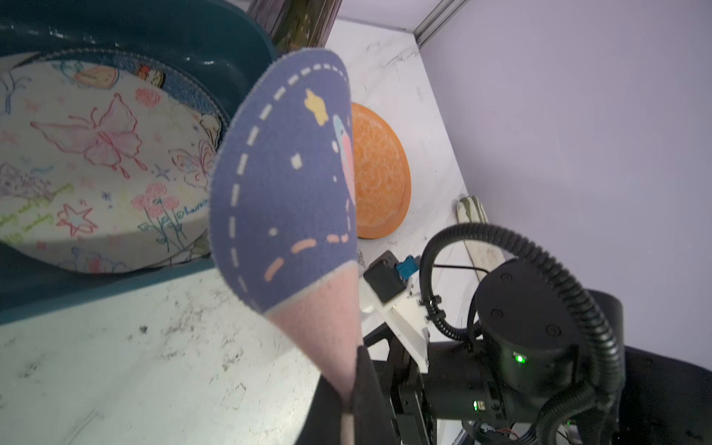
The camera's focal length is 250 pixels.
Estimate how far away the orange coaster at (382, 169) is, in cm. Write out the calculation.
Physical size ≈ 20.1 cm
Edges: (380, 117), (384, 236)
Size in pixels = √((384 − 380)² + (236 − 117)²) = 119 px
Distance = focal length × physical size ÷ size in pixels = 250 × 20.1 ÷ 119 = 42.2 cm
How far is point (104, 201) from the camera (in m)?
0.212
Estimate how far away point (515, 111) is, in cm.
52.1
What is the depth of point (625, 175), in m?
0.438
